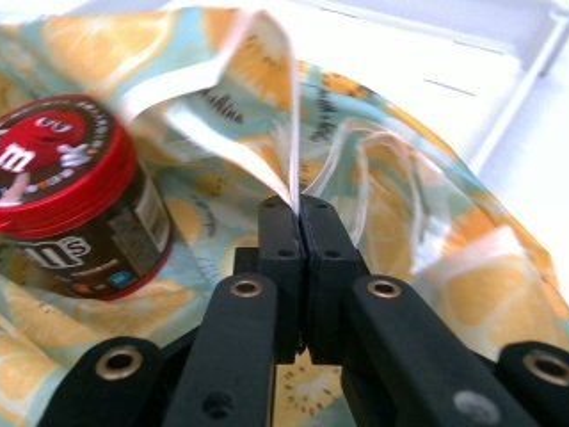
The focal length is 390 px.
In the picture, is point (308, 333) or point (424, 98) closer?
point (308, 333)

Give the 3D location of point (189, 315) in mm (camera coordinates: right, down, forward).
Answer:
(-43, 46, 171)

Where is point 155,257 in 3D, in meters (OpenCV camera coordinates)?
(-0.062, 0.021, 0.182)

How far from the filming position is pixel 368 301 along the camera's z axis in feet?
0.228

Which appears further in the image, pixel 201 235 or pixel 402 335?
pixel 201 235

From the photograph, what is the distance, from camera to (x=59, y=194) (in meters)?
0.129

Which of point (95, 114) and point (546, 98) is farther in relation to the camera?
point (546, 98)

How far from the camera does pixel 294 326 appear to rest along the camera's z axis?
0.080 metres

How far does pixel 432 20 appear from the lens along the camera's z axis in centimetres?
29.9

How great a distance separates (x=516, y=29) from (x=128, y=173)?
0.273m

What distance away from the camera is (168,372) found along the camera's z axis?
0.059 meters

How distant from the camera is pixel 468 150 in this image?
223mm

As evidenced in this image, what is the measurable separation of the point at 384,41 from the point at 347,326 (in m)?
0.274

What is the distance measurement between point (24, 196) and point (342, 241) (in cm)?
11.3

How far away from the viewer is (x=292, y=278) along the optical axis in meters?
0.080

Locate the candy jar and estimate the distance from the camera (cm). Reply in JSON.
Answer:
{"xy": [56, 201], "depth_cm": 12.9}

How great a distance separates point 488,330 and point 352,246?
40 millimetres

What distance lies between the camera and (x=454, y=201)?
0.112m
